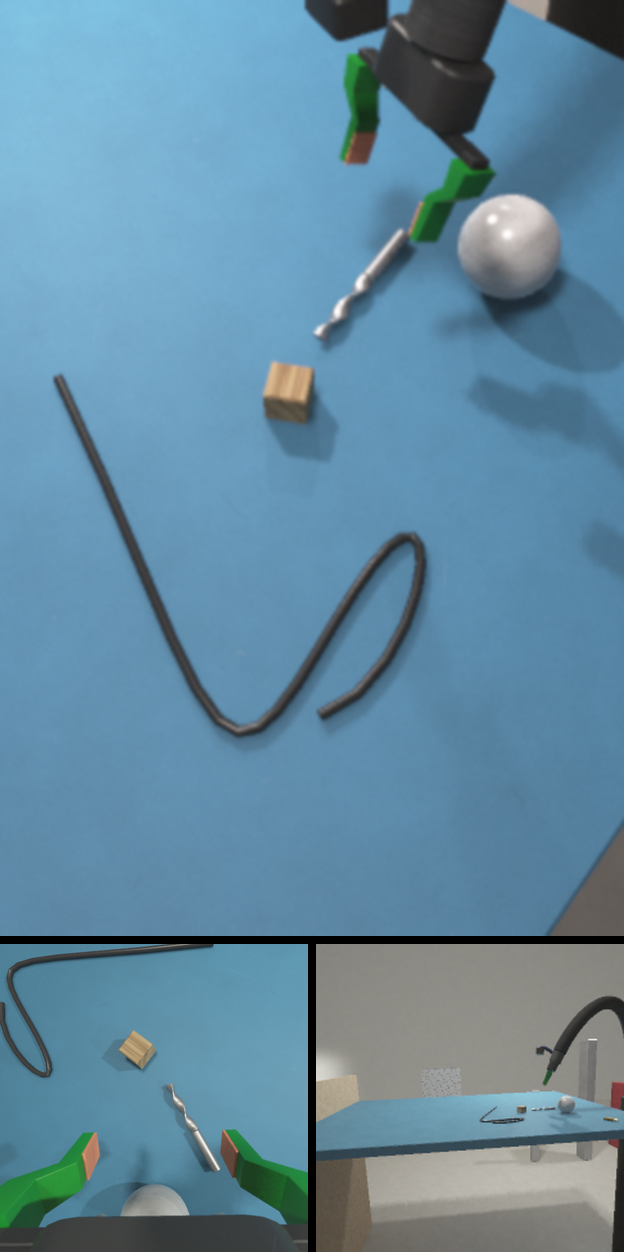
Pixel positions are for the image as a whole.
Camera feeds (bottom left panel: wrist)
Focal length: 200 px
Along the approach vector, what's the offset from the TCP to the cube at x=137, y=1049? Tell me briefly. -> 0.114 metres along the approach axis.
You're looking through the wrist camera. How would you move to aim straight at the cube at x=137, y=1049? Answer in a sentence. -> I'd say 0.022 metres to the left and 0.042 metres up.
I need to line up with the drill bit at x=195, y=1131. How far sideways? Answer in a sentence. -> That's 0.039 metres to the right.
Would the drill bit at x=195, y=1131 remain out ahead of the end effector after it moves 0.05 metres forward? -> Yes.
